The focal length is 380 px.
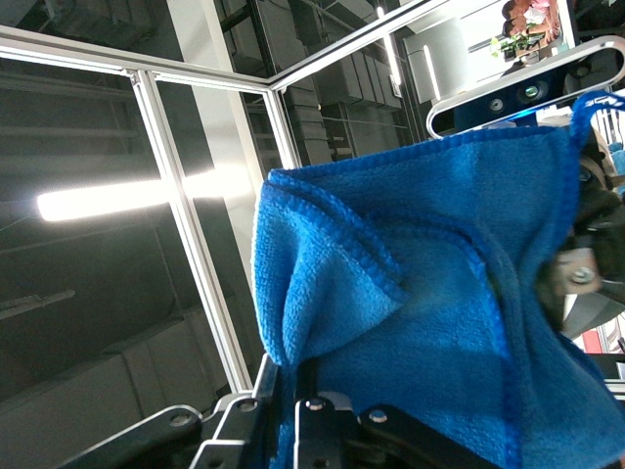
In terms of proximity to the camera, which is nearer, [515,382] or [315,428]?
[315,428]

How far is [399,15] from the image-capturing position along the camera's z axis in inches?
39.61

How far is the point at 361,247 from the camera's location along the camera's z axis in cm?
13.7

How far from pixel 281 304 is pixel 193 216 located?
792 mm

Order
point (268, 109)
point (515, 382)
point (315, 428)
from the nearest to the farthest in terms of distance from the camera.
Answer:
point (315, 428), point (515, 382), point (268, 109)

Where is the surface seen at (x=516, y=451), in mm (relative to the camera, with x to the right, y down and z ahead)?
(72, 77, 131)

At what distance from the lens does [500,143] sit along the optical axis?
0.494ft

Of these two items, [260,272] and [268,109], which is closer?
[260,272]

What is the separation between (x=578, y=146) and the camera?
150 mm

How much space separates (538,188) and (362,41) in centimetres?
108.1

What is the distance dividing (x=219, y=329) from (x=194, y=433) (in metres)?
0.824

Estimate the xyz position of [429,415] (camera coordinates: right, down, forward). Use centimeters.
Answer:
(4.4, 6.7, 13.9)

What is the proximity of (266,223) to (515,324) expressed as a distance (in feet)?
0.329

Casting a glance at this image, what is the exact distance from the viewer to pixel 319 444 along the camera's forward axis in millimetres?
91

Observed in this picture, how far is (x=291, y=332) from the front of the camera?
0.138 meters

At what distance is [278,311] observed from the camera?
142 millimetres

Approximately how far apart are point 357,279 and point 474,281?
0.046 m

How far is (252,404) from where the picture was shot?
11.7 centimetres

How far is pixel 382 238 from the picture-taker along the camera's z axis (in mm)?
149

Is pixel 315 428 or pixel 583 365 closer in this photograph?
pixel 315 428

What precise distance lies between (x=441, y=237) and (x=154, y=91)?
88.1cm

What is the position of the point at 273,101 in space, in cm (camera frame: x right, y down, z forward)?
(-13.5, -46.0, 130.9)

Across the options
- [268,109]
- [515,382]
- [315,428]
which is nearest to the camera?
[315,428]
